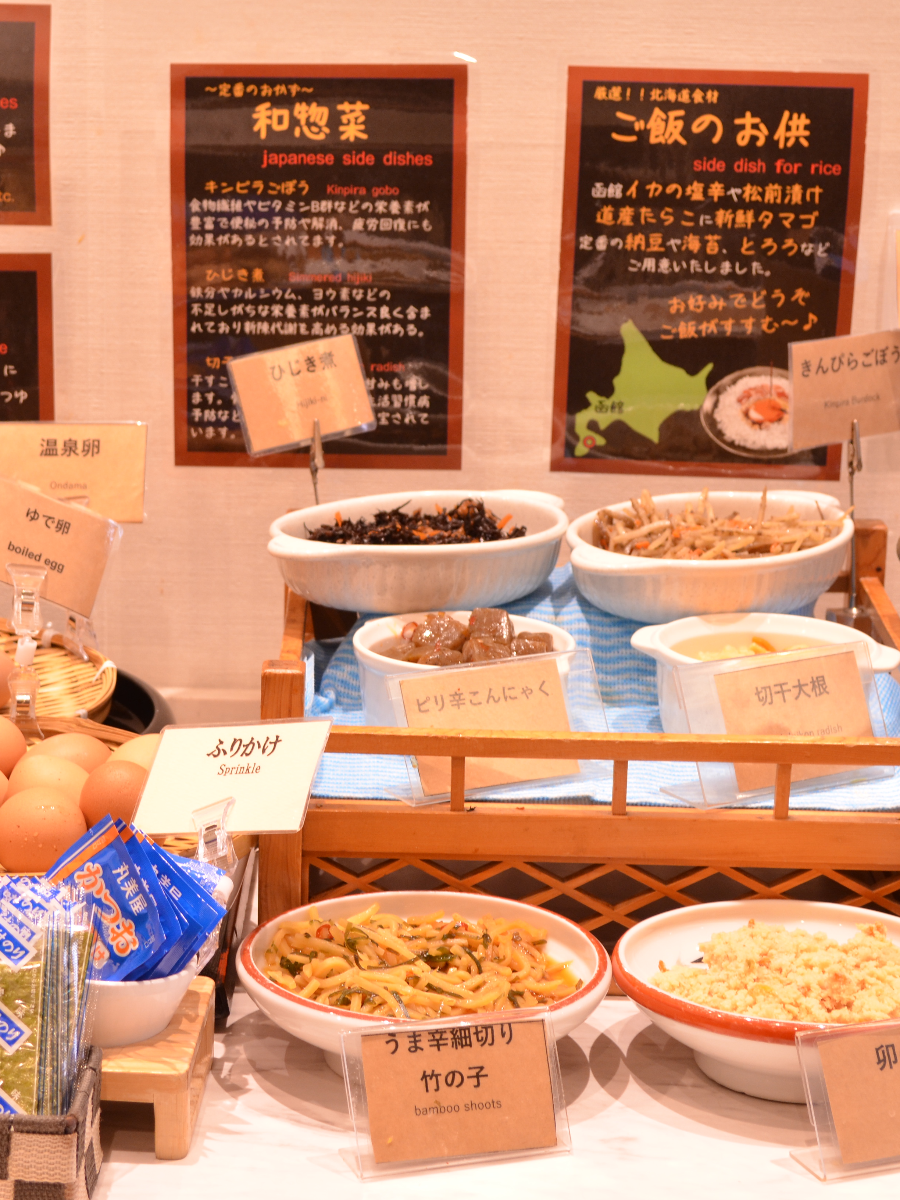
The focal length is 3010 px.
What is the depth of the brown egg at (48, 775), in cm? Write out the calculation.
Endpoints: (11, 773), (85, 781)
Real size ≈ 3.6 cm
Apparent size = √((85 - 11)² + (781 - 773)²) = 74 px
Distance = focal length · real size / apparent size = 3010 · 3.6 / 74 = 146.4 cm
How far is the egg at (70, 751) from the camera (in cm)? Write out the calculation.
Endpoints: (38, 742), (104, 762)
Real size ≈ 3.5 cm
Apparent size = √((104 - 38)² + (762 - 742)²) = 69 px
Distance = focal length · real size / apparent size = 3010 · 3.5 / 69 = 152.7 cm
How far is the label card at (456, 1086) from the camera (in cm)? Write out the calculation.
Endpoints: (348, 1104), (559, 1077)
Real size ≈ 8.9 cm
Apparent size = √((559 - 348)² + (1104 - 1077)²) = 213 px
Distance = focal length · real size / apparent size = 3010 · 8.9 / 213 = 125.8 cm
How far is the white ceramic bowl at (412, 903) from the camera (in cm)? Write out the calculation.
Endpoints: (254, 1000), (598, 942)
Real size ≈ 15.7 cm
Apparent size = √((598 - 254)² + (1000 - 942)²) = 349 px
Distance = focal length · real size / apparent size = 3010 · 15.7 / 349 = 135.4 cm
